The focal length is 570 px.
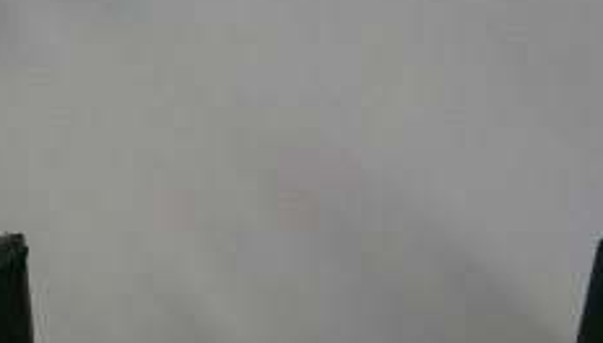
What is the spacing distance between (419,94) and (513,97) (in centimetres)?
3.7

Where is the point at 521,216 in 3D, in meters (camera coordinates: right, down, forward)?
(0.073, 0.016, 0.197)

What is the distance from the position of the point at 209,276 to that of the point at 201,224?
0.068ft

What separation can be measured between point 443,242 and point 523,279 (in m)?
0.026

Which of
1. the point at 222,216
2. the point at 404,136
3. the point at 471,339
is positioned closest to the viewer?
the point at 471,339

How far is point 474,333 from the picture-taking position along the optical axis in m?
0.169

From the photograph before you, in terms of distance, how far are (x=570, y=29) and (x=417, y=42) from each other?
67 millimetres

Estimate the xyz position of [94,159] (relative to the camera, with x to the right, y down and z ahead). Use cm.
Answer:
(-7.9, -0.5, 21.1)

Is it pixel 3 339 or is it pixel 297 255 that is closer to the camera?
pixel 3 339

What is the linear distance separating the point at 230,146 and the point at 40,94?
0.090 meters

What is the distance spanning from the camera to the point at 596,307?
9.1cm

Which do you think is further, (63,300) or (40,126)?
(40,126)

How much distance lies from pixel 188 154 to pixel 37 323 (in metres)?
0.081

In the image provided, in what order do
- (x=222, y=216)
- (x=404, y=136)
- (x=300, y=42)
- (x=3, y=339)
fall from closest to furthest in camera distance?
(x=3, y=339) → (x=222, y=216) → (x=404, y=136) → (x=300, y=42)

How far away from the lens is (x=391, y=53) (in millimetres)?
252

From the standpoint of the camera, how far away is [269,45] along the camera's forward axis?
0.837 ft

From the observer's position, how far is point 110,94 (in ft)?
0.769

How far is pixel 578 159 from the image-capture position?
21.4 cm

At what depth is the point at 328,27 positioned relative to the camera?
264 millimetres

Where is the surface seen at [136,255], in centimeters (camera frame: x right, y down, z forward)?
(-5.5, 2.8, 18.3)

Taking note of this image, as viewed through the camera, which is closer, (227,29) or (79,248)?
(79,248)

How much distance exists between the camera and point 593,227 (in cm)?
19.5

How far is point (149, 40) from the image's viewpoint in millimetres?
259
